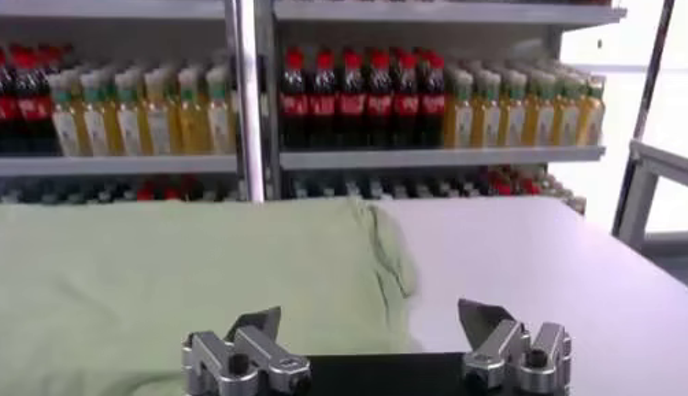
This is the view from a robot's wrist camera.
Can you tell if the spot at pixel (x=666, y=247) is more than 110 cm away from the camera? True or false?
true
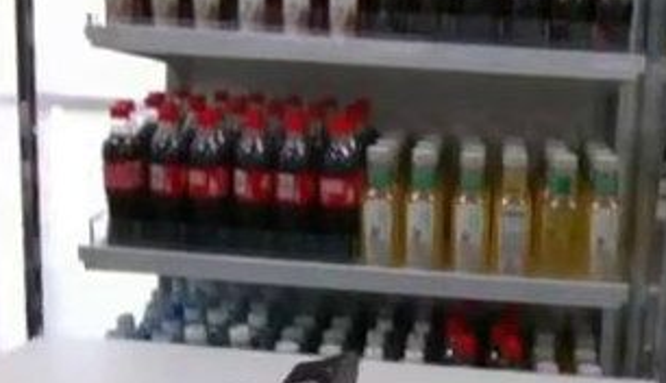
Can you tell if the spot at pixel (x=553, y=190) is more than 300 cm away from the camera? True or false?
false
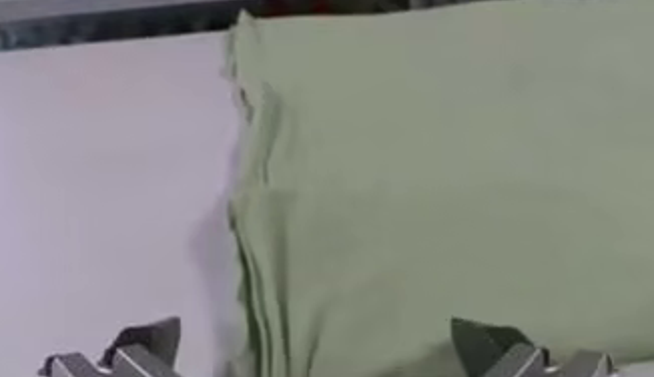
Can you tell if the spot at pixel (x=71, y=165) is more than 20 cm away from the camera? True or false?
true
